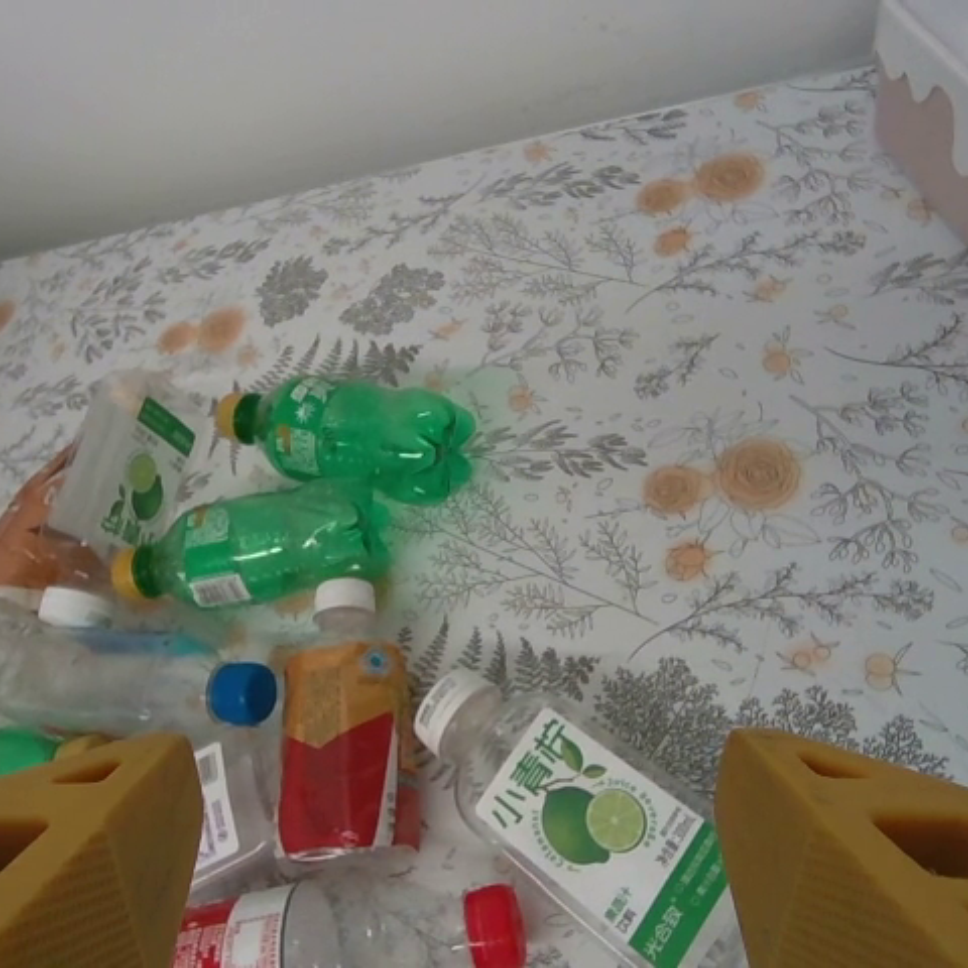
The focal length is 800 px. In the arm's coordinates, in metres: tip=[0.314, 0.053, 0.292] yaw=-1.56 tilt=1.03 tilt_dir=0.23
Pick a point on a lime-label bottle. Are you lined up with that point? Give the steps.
Lime-label bottle: at (616, 837)
Spot straight below the gripper: (686, 884)
Error right in the image ≈ -0.024 m
Error up in the image ≈ 0.017 m
Image right, in the arm's axes = (cos(yaw), sin(yaw)) = (cos(-1.56), sin(-1.56)) = (0.011, -1.000)
Image up, in the arm's axes = (-sin(yaw), cos(yaw)) = (1.000, 0.011)
Move = error right × image right + error up × image up = -0.024 × (0.011, -1.000) + 0.017 × (1.000, 0.011) = (0.017, 0.024) m
Target = tip + move = (0.314, 0.053) + (0.017, 0.024) = (0.331, 0.077) m
Distance to move = √(0.017² + 0.024²) = 0.029 m
Lined up (within 0.02 m)? 0.029 ≥ 0.02, so no
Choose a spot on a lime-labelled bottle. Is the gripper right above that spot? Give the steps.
Lime-labelled bottle: at (319, 428)
Spot straight below the gripper: (686, 884)
Error right in the image ≈ -0.156 m
Error up in the image ≈ 0.221 m
Image right, in the arm's axes = (cos(yaw), sin(yaw)) = (cos(-1.56), sin(-1.56)) = (0.011, -1.000)
Image up, in the arm's axes = (-sin(yaw), cos(yaw)) = (1.000, 0.011)
Move = error right × image right + error up × image up = -0.156 × (0.011, -1.000) + 0.221 × (1.000, 0.011) = (0.219, 0.158) m
Target = tip + move = (0.314, 0.053) + (0.219, 0.158) = (0.533, 0.211) m
Distance to move = √(0.219² + 0.158²) = 0.270 m
Lined up (within 0.02 m)? 0.270 ≥ 0.02, so no
